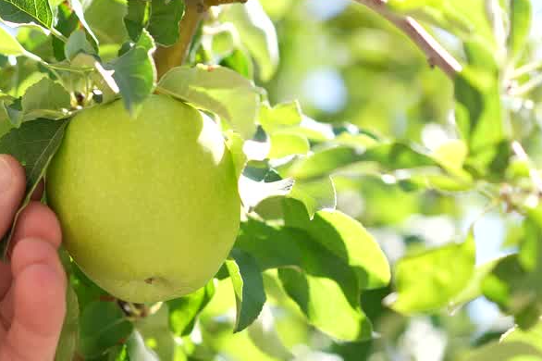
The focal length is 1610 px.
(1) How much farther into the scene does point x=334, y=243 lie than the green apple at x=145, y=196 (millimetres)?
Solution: 101 mm
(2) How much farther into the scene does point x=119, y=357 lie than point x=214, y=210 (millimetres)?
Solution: 92 mm
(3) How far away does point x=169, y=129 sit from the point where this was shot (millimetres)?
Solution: 566 mm
